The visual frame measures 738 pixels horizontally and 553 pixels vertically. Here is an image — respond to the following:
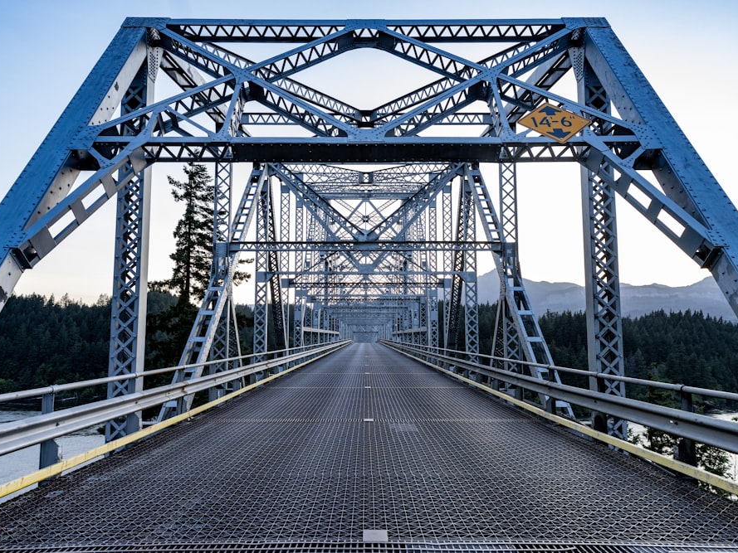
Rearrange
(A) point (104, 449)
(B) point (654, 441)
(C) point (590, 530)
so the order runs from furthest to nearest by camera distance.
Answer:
(B) point (654, 441)
(A) point (104, 449)
(C) point (590, 530)

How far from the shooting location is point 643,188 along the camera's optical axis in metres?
7.99

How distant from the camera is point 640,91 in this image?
9024mm

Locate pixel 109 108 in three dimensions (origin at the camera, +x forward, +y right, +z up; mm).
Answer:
(9082, -4754, 3080)

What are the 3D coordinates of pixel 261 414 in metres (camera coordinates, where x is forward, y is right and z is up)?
(9.98, -2.15, -2.76)

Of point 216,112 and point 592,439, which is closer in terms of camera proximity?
point 592,439

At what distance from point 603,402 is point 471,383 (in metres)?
8.57

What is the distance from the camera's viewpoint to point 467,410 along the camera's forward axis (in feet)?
34.4

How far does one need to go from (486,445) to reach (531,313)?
638cm

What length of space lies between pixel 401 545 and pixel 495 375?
8793 millimetres

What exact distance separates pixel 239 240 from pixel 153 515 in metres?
11.5

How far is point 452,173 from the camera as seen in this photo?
22581 mm

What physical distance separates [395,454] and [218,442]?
2.61 m

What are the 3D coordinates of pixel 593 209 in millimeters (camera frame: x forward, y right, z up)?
(9870, 4414, 1318)

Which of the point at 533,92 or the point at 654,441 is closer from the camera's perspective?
the point at 533,92

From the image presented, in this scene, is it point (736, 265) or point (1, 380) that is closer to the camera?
point (736, 265)

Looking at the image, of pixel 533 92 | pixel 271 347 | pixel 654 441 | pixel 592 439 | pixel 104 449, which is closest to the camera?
pixel 104 449

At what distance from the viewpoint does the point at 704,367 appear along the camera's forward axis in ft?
240

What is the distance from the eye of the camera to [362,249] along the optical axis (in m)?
17.3

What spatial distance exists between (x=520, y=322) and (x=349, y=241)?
6598mm

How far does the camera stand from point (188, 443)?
23.0ft

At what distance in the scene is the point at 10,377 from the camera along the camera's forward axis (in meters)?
77.9

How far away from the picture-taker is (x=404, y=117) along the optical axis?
9.52 meters
